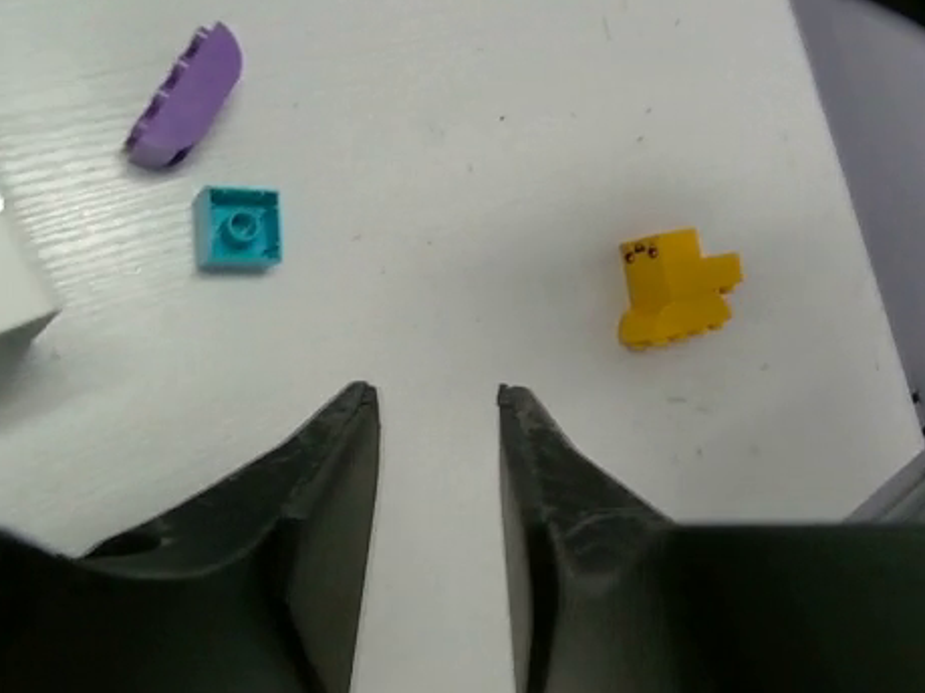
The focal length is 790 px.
Prompt: Is the small teal square plastic brick seen at x=236, y=220 wider than a width of 6.2 cm? Return a boolean.
Response: False

Prompt: Judging by the image, which way, down or up, should the small teal square plastic brick seen at x=236, y=220 go to reach the purple lego seen at x=180, y=115?
Response: up

Prompt: which direction does the purple lego seen at x=180, y=115 have to move sideways to be centered in the pic?
Response: right

Prompt: Based on the image, is the purple lego seen at x=180, y=115 more than 0.9 cm across? Return a boolean.
Response: True

Prompt: Should the small teal square plastic brick seen at x=236, y=220 be moved right or left so that it lands in the horizontal middle of the photo?
Response: right

